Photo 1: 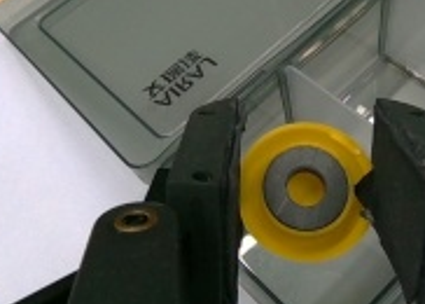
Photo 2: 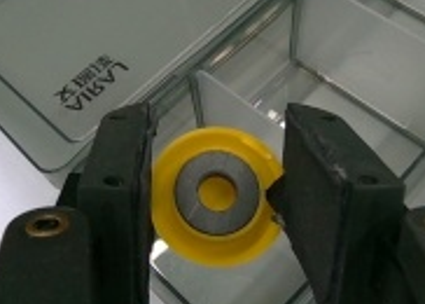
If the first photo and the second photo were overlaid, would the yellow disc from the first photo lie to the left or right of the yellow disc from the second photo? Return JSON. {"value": "right"}
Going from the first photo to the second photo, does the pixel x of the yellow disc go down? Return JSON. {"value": "yes"}
